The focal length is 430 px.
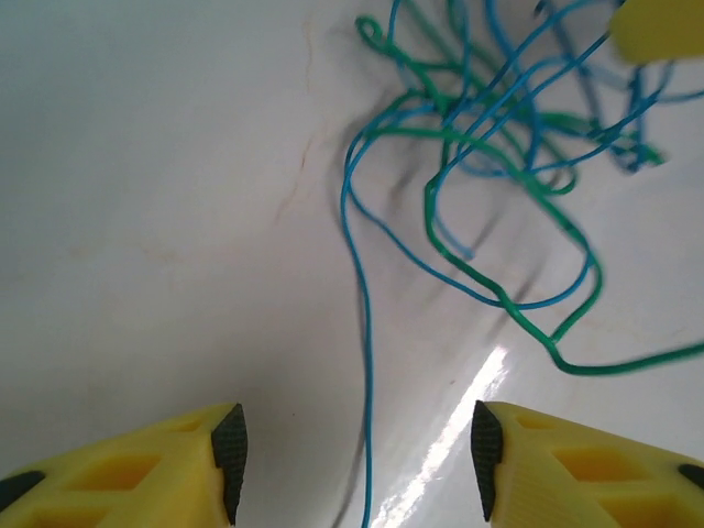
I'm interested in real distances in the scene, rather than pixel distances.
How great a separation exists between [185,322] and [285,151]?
0.069 m

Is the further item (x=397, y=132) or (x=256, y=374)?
(x=397, y=132)

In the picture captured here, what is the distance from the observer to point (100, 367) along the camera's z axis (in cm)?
12.6

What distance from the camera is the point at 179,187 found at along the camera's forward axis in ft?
0.470

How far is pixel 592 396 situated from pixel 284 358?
0.395 feet

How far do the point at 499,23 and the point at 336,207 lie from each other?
0.124 meters

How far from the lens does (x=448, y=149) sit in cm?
17.4

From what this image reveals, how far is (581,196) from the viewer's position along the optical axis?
0.616 feet

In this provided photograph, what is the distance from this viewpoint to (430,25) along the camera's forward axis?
0.614ft

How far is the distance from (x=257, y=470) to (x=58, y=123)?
0.415 ft

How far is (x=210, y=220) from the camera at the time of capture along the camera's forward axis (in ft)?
0.471

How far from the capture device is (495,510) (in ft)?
0.267

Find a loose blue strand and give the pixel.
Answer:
(366, 363)

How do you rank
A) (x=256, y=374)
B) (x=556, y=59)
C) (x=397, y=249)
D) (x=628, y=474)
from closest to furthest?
(x=628, y=474), (x=256, y=374), (x=397, y=249), (x=556, y=59)

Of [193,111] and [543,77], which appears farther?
[543,77]

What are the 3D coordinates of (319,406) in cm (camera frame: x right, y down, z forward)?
(-1.1, 4.6, 13.9)

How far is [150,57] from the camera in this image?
0.151 metres

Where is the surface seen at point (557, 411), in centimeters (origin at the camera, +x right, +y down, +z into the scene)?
(7.7, 5.6, 16.1)
